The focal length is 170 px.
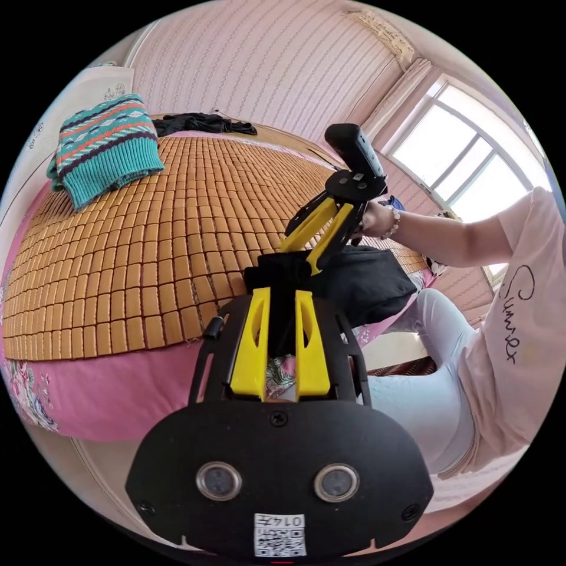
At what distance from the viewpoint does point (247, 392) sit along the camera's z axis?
5.9cm

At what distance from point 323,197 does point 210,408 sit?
0.24 meters

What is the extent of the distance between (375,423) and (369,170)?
243 mm

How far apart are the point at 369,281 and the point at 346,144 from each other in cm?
25.6

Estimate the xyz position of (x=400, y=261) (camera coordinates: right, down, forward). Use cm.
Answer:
(44.3, -10.2, 53.9)

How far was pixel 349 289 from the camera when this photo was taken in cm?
28.0

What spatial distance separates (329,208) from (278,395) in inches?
9.64

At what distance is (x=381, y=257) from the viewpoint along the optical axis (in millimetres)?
410

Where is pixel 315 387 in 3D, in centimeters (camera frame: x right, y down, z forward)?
(1.3, 4.1, 6.1)

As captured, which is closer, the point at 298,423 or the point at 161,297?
the point at 298,423

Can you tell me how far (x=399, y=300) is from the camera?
1.091 feet

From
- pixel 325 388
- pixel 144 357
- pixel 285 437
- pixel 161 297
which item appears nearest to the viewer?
pixel 285 437

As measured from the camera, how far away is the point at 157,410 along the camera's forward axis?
0.363 ft

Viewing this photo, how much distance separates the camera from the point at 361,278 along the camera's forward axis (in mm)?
308

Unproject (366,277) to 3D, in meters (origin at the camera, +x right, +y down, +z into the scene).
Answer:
(0.169, -0.022, 0.319)

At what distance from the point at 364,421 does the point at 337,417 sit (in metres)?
0.01

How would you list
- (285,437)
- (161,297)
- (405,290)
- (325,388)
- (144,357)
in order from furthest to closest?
(405,290), (161,297), (144,357), (325,388), (285,437)

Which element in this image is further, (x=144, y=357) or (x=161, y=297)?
(x=161, y=297)

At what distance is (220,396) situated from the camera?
0.06 m

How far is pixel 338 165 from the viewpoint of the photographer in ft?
3.67

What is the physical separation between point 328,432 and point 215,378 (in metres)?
0.05

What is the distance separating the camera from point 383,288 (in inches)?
12.70

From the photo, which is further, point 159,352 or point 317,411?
point 159,352
